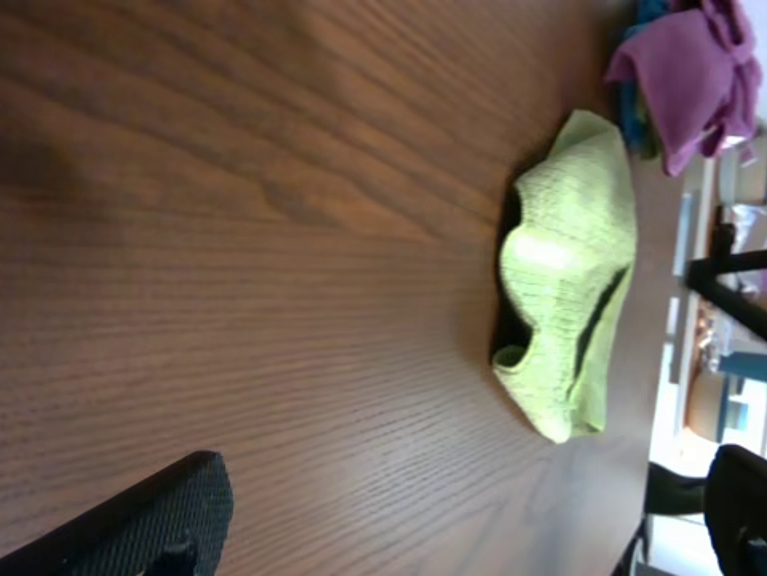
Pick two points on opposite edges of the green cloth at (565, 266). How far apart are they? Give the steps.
Physical size ≈ 24.6 cm
Endpoints: (536, 427), (593, 114)
Size in pixels = √((593 - 536)² + (427 - 114)²) = 318 px
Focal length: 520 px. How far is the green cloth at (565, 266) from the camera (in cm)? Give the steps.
Distance from the camera = focal length · physical size / size in pixels = 520 · 24.6 / 318 = 40.2 cm
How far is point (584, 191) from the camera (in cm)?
36.2
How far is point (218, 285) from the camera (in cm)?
16.4
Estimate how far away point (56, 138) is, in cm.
12.3
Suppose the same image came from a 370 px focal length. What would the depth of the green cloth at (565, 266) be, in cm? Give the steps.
Distance from the camera = focal length · physical size / size in pixels = 370 · 24.6 / 318 = 28.6 cm
